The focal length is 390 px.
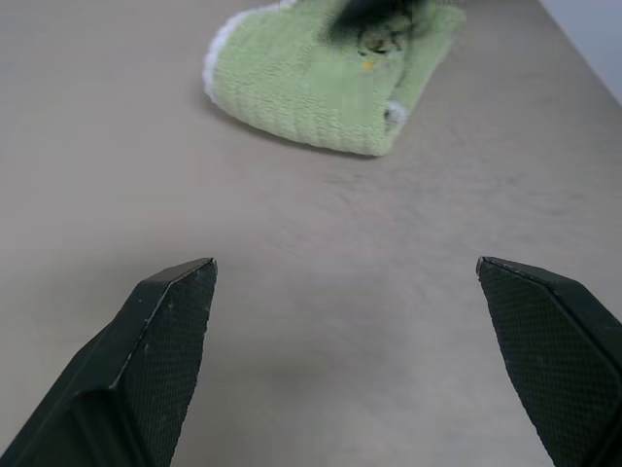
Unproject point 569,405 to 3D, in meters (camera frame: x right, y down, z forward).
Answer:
(0.046, 0.030, 0.068)

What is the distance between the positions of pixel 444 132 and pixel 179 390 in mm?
199

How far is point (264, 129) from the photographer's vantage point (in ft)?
0.707

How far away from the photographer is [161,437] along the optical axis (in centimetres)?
6.8

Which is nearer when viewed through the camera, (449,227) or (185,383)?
(185,383)

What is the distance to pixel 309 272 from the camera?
17.0cm

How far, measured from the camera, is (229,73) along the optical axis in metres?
0.208

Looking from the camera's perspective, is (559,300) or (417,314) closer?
(559,300)

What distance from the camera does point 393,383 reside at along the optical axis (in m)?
0.142

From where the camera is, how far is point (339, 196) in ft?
0.638

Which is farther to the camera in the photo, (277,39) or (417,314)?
(277,39)

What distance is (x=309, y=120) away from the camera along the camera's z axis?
0.202m

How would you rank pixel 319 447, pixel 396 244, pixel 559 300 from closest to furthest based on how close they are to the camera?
pixel 559 300 → pixel 319 447 → pixel 396 244

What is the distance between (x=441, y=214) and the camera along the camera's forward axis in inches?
7.45

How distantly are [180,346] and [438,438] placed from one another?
10.0 cm

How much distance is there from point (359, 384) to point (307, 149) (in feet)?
0.416

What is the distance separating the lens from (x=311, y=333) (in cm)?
15.2

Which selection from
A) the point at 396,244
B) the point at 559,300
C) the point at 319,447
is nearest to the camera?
the point at 559,300

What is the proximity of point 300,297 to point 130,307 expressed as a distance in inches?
3.85

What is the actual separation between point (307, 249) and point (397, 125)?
0.090 meters

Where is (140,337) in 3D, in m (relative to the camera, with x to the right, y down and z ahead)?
(-0.028, 0.017, 0.063)

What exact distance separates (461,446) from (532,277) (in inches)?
3.02

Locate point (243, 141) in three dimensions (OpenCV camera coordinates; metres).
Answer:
(-0.038, -0.053, 0.217)
